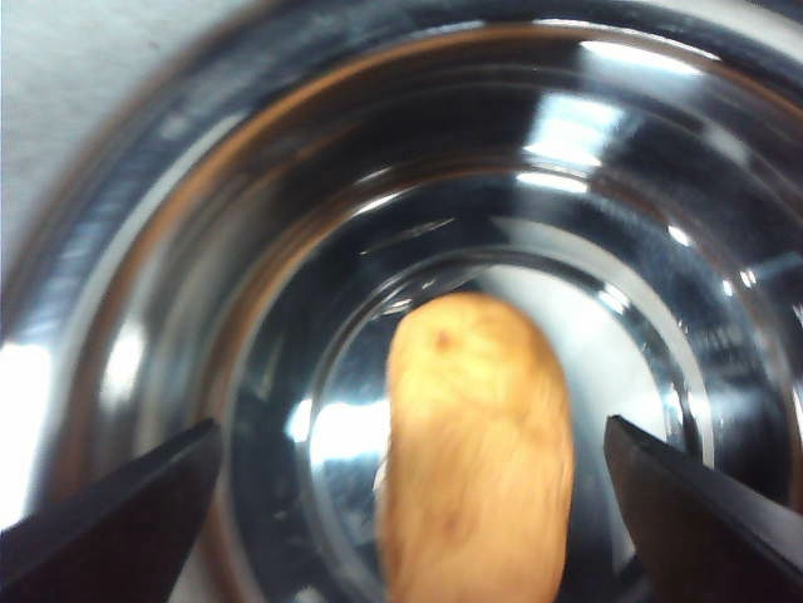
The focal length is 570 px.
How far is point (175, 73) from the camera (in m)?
0.12
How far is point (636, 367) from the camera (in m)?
0.20
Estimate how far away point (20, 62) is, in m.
0.27
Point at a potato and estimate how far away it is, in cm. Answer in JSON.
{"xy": [474, 499], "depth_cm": 13.0}
